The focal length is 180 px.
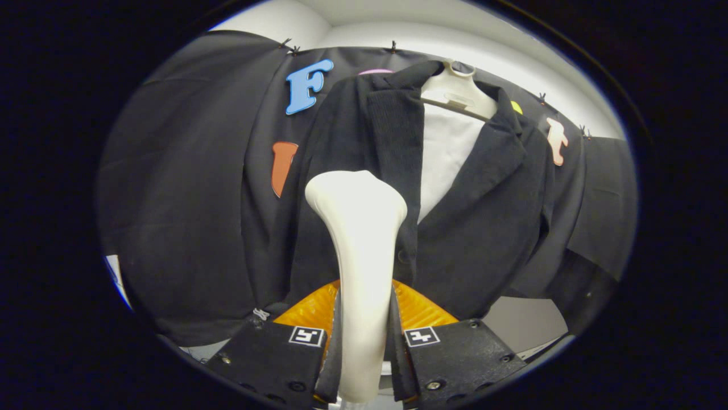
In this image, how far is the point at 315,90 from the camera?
659 mm

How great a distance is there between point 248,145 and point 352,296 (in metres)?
0.913

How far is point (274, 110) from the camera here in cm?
69.8

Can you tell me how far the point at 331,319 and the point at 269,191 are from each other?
85.6 cm

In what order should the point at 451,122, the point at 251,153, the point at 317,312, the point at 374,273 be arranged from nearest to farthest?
the point at 317,312
the point at 374,273
the point at 451,122
the point at 251,153

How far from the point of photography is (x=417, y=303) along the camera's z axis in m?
0.097

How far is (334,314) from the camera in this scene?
0.286 feet

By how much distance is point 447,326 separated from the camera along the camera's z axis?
0.207 ft

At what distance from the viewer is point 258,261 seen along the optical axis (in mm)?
832

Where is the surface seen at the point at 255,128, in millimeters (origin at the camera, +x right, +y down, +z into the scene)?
(-550, -438, 673)

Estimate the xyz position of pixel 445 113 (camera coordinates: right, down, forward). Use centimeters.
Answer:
(10.2, -14.4, 19.8)

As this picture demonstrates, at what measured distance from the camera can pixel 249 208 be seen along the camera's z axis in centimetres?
79.9

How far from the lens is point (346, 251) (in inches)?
4.63

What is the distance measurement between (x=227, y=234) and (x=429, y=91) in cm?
97.3

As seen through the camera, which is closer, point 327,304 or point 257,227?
point 327,304

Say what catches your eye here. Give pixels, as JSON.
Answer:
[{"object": "white garment steamer", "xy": [358, 228]}]

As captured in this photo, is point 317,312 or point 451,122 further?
point 451,122

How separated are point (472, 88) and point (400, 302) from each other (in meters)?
0.349
